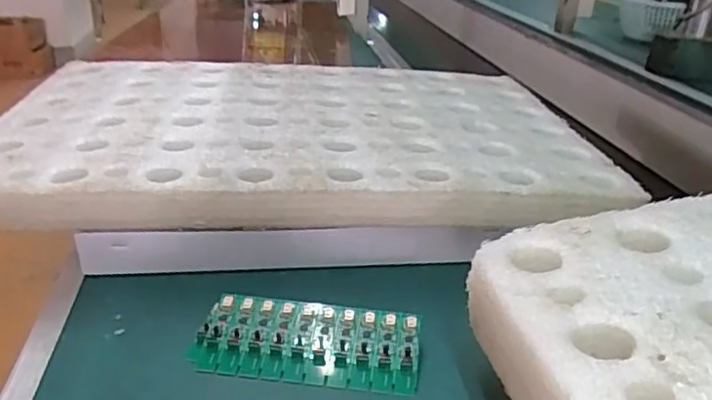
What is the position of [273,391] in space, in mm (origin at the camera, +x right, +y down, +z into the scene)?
(-51, 118, 378)

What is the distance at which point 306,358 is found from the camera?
15.49 inches

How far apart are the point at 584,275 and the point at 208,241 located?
27.8cm

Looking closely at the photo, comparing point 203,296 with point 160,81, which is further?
point 160,81

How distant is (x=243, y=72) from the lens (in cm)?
72.2

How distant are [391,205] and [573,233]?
0.156 metres

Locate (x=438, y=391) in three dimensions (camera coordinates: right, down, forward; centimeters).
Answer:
(5.0, 11.6, 37.1)

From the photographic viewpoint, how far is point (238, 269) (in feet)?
1.595

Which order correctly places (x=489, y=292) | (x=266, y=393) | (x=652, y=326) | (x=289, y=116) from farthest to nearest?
(x=289, y=116) → (x=266, y=393) → (x=489, y=292) → (x=652, y=326)

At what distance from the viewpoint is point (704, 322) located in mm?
266

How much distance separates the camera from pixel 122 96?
64.0cm

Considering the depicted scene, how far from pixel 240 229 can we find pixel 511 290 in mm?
233

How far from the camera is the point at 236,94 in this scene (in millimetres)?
656

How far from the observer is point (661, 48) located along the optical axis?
3.481 ft

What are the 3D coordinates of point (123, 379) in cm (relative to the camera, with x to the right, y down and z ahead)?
(-14.5, 11.1, 38.2)

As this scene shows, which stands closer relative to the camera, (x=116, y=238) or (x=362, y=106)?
(x=116, y=238)

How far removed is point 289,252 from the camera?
0.482 metres

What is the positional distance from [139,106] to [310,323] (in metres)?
0.323

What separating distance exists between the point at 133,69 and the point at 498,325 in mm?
581

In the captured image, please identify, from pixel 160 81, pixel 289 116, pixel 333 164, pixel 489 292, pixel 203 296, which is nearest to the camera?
pixel 489 292

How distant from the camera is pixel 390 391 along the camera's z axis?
37.7 centimetres

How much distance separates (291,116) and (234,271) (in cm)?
17.8

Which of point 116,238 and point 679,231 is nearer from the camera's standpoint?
point 679,231
